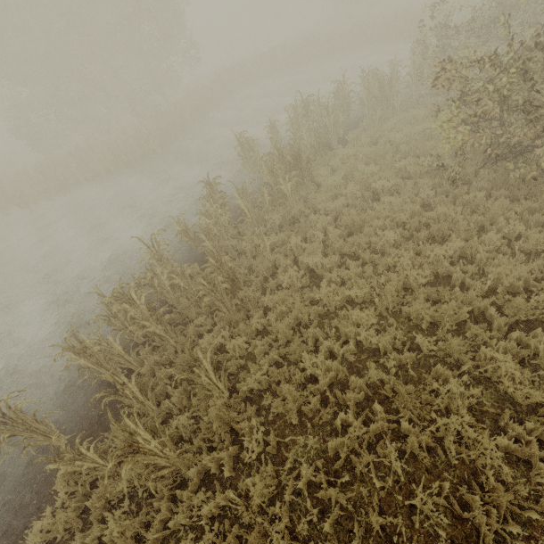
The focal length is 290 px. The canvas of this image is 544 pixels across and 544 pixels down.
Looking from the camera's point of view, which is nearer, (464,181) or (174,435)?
(174,435)

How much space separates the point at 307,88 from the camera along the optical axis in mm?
20117

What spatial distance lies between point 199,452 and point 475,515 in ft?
13.7

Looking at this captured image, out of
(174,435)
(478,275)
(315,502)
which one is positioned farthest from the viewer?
(478,275)

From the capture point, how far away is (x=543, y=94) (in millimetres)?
5505

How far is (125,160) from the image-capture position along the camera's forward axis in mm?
21037

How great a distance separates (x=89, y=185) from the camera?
19528 millimetres

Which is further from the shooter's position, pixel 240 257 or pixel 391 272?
pixel 240 257

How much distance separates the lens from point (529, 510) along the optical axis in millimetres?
3519

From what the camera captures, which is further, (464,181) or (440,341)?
(464,181)

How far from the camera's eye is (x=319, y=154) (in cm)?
1105

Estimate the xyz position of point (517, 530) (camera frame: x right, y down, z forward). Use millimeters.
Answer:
(2783, 2919, 3291)

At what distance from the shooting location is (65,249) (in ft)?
44.4

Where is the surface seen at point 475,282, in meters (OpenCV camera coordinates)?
(4.02, 0.19, 5.67)

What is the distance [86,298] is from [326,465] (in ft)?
30.9

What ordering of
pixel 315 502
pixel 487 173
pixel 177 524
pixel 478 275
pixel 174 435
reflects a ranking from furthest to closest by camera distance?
pixel 487 173 → pixel 478 275 → pixel 174 435 → pixel 177 524 → pixel 315 502

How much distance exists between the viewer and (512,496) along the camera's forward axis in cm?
333

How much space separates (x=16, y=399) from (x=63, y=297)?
389 centimetres

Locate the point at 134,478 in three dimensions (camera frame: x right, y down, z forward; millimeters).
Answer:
(-2316, 3463, 4831)

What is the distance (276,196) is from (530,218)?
21.8 ft

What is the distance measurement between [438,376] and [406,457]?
1.41m

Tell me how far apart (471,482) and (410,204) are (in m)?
5.79

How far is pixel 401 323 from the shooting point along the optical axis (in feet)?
18.8
